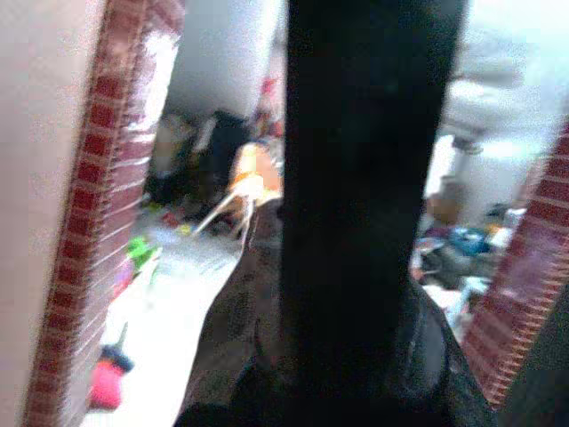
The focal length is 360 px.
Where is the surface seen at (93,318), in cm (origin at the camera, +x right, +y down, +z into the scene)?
(-39.2, 21.9, 73.6)

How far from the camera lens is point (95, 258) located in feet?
2.16

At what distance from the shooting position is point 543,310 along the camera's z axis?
2.402 feet

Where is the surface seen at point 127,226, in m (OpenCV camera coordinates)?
(-0.334, 0.032, 0.761)

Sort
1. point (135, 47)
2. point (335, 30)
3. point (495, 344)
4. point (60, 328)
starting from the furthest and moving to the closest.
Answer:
point (495, 344) > point (60, 328) > point (135, 47) > point (335, 30)

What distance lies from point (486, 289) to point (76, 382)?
977 mm

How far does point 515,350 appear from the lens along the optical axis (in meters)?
0.77

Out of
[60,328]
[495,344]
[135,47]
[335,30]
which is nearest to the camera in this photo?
[335,30]

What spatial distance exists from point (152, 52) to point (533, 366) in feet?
3.12

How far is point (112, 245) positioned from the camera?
0.70 m

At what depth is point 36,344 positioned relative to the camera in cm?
70.9

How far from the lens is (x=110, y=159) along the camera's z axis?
61.5cm

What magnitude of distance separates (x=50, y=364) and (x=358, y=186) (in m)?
0.87

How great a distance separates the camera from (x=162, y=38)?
64.8cm

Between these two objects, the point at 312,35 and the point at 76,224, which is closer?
the point at 312,35

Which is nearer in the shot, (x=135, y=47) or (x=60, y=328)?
(x=135, y=47)

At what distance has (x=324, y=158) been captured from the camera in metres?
0.05

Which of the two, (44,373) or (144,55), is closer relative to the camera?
(144,55)

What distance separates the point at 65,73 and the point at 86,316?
0.44 meters

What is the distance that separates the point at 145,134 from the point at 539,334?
881mm

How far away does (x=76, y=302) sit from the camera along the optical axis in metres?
0.68

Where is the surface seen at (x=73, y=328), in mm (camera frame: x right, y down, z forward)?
(-408, 225, 692)

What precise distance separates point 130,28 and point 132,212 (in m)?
0.36
